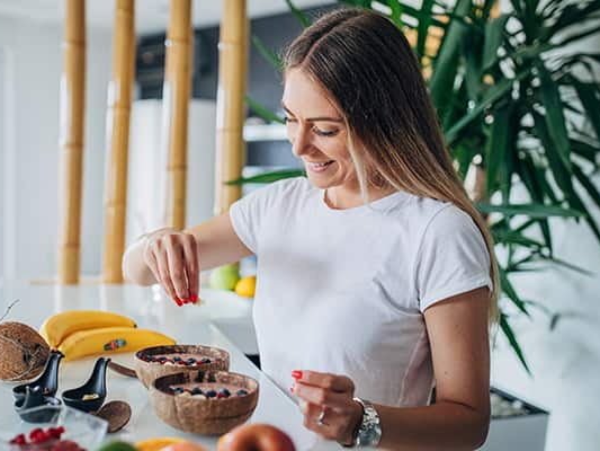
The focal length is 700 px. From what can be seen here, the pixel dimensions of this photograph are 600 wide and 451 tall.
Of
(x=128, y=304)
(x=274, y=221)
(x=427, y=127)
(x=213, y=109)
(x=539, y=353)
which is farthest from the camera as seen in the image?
(x=213, y=109)

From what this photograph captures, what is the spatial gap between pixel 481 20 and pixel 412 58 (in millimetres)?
928

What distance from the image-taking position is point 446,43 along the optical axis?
2.03 m

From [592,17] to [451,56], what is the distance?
1.50ft

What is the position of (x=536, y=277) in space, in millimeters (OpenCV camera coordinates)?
(838, 186, 2517)

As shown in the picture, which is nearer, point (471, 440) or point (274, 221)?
point (471, 440)

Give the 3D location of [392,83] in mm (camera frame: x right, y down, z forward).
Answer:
(158, -243, 1204)

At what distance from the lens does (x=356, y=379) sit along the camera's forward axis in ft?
4.12

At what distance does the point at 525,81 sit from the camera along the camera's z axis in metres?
2.09

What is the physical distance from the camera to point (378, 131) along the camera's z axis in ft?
3.95

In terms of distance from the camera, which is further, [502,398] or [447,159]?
[502,398]

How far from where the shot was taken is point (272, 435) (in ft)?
2.52

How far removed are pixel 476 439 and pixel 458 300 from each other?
22 cm

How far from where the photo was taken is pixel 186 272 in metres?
1.28

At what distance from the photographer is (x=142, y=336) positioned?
1.49 meters

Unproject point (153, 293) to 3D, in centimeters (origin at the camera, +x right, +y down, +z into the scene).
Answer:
(-49, 23, 232)

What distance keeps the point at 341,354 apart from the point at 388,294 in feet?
0.45

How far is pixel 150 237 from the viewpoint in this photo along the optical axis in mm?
1407

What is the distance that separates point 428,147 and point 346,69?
0.67 ft

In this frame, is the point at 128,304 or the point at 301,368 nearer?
the point at 301,368

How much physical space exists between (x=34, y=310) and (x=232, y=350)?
0.69 m

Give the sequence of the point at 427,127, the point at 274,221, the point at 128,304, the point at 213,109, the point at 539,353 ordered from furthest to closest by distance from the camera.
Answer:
the point at 213,109 > the point at 539,353 > the point at 128,304 > the point at 274,221 > the point at 427,127

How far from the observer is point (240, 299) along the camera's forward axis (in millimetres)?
2483
